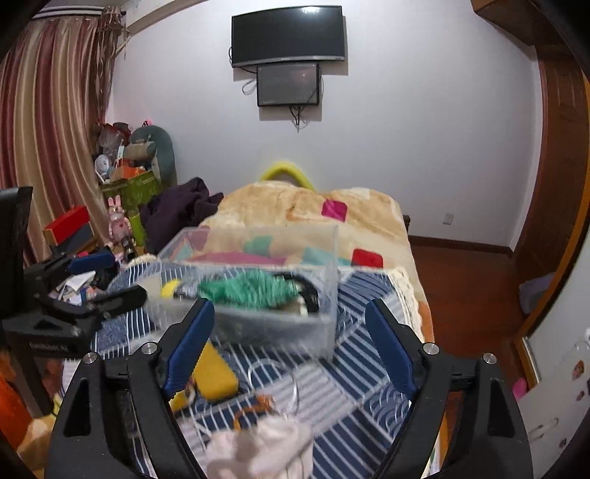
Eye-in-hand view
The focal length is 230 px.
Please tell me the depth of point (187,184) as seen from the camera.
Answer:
861mm
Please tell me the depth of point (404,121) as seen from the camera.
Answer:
1189mm
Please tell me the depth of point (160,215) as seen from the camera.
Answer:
742mm
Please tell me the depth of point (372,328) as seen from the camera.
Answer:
103mm
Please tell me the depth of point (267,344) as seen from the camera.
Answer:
232mm
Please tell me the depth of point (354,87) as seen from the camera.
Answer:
1146mm
